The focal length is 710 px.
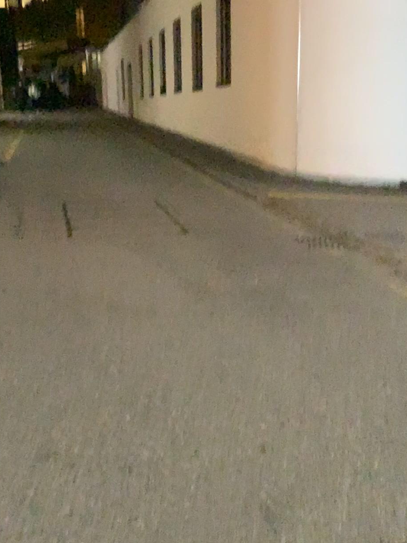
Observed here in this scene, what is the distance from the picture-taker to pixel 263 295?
486 cm

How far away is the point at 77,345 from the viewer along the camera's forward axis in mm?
3867

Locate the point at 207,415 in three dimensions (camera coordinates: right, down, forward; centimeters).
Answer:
(2, 62, 305)

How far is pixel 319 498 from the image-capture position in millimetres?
2441

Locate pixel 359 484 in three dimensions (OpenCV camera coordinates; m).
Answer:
(0.55, 0.76, 2.53)

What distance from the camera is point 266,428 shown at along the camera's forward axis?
2.94 metres

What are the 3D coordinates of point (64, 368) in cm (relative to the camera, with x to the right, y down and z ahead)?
(-70, 49, 353)

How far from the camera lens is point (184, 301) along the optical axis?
15.5ft

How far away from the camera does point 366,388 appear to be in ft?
11.0

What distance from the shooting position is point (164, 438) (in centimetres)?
283

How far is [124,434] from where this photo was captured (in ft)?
9.37

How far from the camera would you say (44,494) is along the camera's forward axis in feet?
7.94
